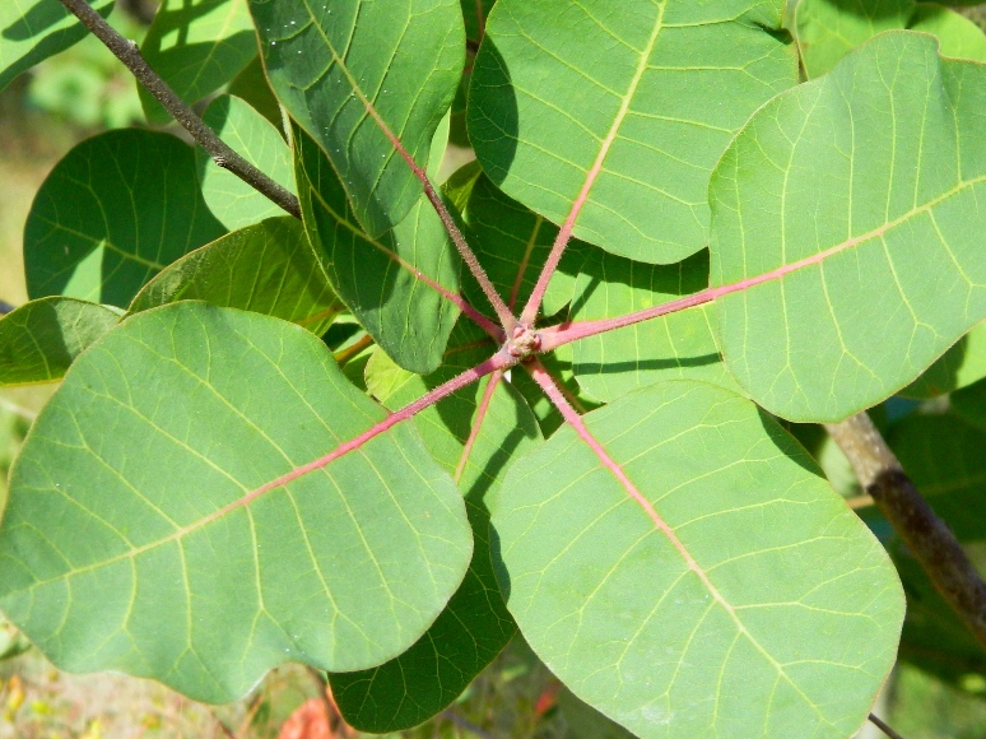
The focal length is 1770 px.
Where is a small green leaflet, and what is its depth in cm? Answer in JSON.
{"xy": [223, 512], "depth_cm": 21.3}
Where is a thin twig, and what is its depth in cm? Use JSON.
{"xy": [967, 591], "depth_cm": 31.2}
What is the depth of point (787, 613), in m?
0.22
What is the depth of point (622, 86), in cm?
24.1
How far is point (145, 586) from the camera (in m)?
0.21
